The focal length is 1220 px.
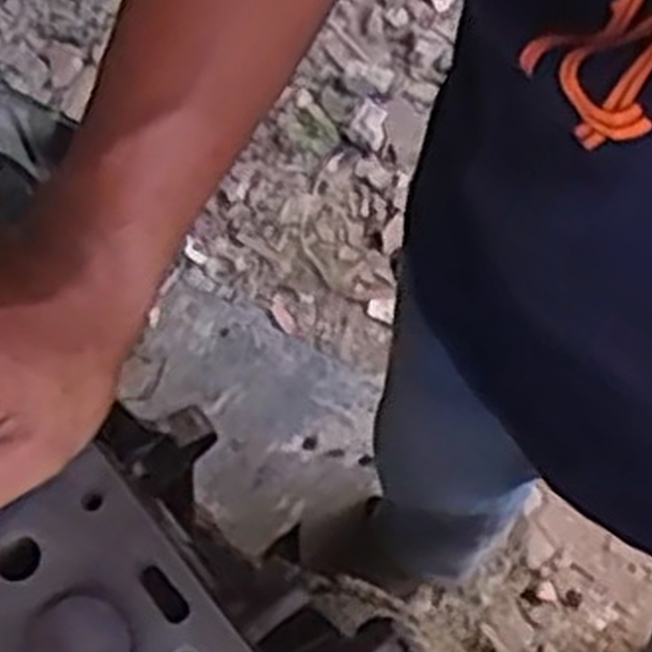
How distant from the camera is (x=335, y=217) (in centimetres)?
180.1

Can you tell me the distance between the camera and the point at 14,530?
0.434 metres

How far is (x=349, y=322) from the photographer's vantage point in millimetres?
1701

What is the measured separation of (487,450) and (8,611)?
1.781 ft

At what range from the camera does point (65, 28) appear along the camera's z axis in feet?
6.759

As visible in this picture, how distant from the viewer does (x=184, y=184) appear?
0.452m

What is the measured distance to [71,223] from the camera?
433 millimetres

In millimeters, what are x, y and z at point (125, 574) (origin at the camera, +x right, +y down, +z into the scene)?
(-70, 87, 419)

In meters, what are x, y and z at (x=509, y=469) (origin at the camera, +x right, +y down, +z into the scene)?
(0.136, 0.108, 0.919)

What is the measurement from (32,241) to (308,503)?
106.3 centimetres

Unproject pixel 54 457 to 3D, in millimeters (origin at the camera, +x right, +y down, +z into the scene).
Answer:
(-95, 46, 419)

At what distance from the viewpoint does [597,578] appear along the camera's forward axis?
4.721 feet

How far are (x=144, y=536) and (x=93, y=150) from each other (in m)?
0.140

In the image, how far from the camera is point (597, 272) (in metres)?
0.377

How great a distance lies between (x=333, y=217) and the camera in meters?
1.801
